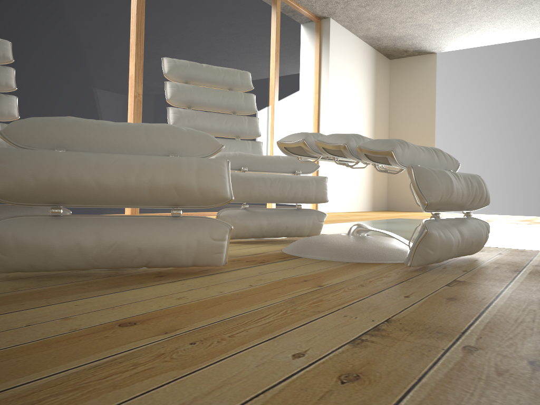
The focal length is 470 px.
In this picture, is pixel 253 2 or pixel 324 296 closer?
pixel 324 296

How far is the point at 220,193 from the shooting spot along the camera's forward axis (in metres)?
1.20

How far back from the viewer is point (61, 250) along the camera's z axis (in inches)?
41.8

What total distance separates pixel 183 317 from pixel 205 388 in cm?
29

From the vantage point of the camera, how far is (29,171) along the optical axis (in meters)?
1.04

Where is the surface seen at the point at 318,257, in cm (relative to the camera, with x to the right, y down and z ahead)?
(16, 23, 154)

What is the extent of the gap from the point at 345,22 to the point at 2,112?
475 cm

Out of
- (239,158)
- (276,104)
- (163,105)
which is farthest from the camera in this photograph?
(276,104)

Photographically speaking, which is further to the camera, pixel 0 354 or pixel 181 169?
pixel 181 169

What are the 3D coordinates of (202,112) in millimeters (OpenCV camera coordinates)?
(-374, -419, 2581)

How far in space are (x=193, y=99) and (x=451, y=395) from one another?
2303 mm

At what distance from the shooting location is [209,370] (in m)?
0.55

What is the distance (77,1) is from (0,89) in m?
1.15

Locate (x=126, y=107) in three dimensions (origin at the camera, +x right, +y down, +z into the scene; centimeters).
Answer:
(-107, -61, 351)

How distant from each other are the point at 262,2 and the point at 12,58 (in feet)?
10.2

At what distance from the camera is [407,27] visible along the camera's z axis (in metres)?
6.13

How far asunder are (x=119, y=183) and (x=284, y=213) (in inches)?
42.2

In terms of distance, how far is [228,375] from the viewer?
1.75ft

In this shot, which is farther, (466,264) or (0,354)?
(466,264)

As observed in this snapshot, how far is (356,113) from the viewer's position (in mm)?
6541

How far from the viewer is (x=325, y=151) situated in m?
1.55

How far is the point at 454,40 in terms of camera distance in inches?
259

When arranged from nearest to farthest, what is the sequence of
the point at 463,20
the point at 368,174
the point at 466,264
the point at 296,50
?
1. the point at 466,264
2. the point at 296,50
3. the point at 463,20
4. the point at 368,174
